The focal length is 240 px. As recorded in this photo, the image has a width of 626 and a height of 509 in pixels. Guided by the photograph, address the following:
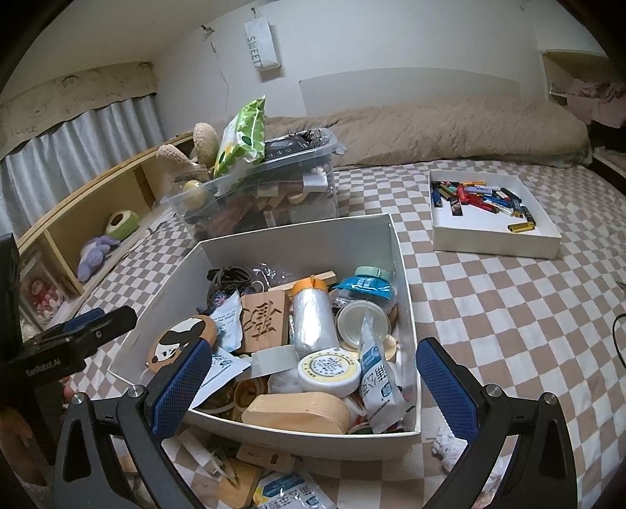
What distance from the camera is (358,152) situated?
0.796 meters

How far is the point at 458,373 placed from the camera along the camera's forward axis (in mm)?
74

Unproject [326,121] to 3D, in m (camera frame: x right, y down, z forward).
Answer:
(0.047, -0.616, 0.868)

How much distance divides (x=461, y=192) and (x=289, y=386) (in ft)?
1.869

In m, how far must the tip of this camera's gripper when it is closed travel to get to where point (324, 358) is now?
0.077

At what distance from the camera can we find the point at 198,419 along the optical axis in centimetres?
15.2

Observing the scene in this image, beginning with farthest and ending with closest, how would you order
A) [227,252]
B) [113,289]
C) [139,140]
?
[139,140] → [113,289] → [227,252]

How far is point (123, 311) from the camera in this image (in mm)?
131

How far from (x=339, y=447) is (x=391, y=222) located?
0.826 ft

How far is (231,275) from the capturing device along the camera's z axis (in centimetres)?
35.9

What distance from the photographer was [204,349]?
0.323 feet

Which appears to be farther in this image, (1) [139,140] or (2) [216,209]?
(1) [139,140]

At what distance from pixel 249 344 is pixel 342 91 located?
1.139 metres

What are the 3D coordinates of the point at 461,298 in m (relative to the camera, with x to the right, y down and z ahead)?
(0.207, 0.042, 0.297)

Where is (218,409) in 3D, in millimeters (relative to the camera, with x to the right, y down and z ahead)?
(-101, 146, 208)

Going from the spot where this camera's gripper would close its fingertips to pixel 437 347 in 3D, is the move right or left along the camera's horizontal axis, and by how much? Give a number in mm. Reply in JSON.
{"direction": "right", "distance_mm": 52}

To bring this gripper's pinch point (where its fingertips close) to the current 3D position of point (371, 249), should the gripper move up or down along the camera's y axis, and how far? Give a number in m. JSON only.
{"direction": "up", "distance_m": 0.064}

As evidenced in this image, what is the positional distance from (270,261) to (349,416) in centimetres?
26.7

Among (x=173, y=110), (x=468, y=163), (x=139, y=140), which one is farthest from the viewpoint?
(x=173, y=110)

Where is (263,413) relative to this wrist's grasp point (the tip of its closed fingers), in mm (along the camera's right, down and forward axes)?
(-39, 71, 25)

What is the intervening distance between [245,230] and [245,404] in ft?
1.155

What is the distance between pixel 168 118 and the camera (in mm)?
1051

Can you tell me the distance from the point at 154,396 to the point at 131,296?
0.587m

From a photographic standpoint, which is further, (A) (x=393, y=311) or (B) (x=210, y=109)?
(B) (x=210, y=109)

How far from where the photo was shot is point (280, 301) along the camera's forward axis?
267 millimetres

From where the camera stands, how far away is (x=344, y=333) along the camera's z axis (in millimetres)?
235
